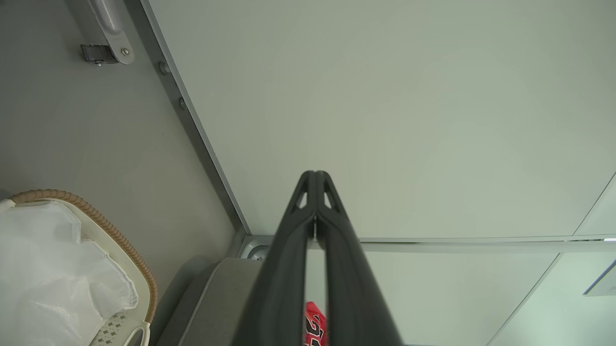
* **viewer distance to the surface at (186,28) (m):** 0.51
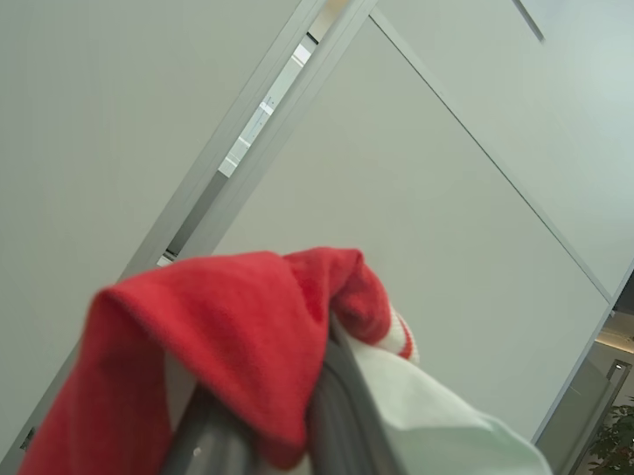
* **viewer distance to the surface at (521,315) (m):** 0.99
